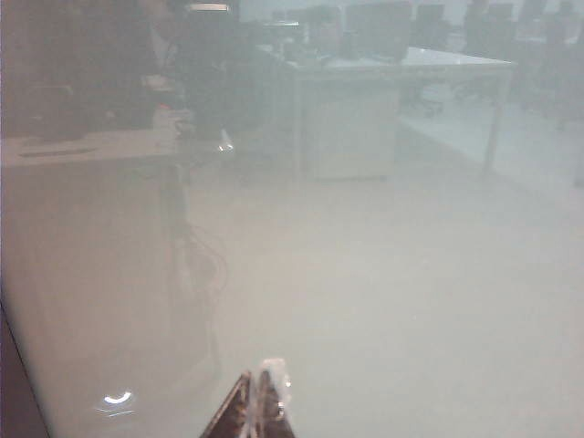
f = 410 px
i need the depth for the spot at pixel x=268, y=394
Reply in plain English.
Measured from the camera, the spot at pixel x=268, y=394 is 8.9cm away.
